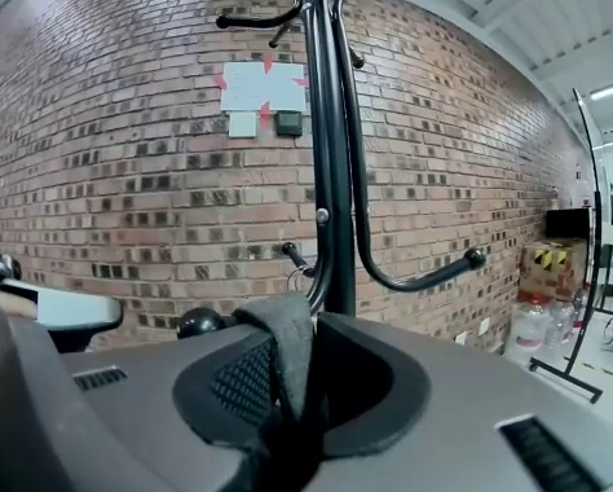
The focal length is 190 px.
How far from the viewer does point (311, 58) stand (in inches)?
5.95

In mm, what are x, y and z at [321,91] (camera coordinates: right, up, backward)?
(13, 143, -147)

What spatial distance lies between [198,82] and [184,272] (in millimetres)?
638

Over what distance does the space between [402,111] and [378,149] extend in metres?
0.23

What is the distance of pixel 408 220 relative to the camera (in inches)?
26.92

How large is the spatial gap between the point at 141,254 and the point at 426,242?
1031mm

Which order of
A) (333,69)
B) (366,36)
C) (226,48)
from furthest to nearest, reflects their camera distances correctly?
1. (366,36)
2. (226,48)
3. (333,69)

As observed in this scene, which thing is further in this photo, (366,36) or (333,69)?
(366,36)

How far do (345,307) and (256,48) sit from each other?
33.48 inches

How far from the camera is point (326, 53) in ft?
0.46

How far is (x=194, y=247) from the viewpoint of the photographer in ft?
1.85

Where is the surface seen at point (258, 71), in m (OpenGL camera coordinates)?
(-0.175, 0.589, -0.504)

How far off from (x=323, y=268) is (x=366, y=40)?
99.5 centimetres

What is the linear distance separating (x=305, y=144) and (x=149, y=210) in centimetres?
54.9

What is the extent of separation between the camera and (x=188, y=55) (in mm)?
443

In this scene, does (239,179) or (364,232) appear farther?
(239,179)

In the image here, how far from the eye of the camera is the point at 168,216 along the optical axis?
1.759 feet

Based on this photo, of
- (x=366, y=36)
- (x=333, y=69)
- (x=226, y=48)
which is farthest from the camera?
(x=366, y=36)

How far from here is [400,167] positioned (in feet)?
2.13

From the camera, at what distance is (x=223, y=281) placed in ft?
1.96

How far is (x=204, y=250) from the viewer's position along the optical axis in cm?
57.3

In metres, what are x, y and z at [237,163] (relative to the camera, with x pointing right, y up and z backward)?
(-0.216, 0.248, -0.550)

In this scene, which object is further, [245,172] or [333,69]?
[245,172]
